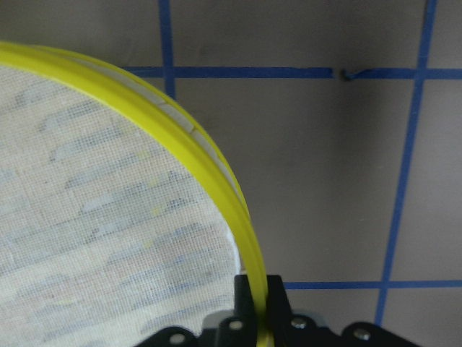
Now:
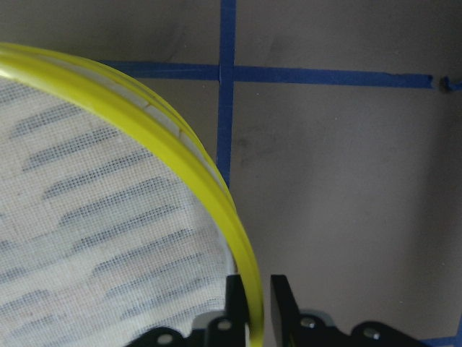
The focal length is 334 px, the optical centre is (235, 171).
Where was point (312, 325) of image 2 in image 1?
on the gripper
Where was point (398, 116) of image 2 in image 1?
[306, 100]
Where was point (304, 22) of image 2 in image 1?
[224, 32]
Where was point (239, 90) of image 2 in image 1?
[179, 85]
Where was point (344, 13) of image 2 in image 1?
[254, 23]
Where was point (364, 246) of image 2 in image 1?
[288, 203]
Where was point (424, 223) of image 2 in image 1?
[337, 185]
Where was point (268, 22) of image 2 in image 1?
[196, 33]
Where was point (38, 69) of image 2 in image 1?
moved
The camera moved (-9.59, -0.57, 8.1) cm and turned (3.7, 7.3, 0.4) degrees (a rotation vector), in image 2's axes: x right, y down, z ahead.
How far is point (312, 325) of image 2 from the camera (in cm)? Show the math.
Match in image 1: it moves with the camera, so can't triangulate
Estimated depth ≈ 11.1 cm
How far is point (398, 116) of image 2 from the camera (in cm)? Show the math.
Match in image 1: (306, 100)
Lens distortion: small
Corrected for the turn = (306, 100) rotated by (-3.7, -7.3, -0.4) degrees = (261, 123)
Parallax in x = 261 − 398 = -137 px
Pixels from centre = 261 − 235 = 26 px
Depth = (focal length × move right − pixels from centre × move ahead) ÷ parallax = (334 × (-9.59) − 26 × 8.1) ÷ (-137) = (-3203.06 − 210.6) ÷ (-137) = -3413.66 ÷ (-137) = 24.9 cm
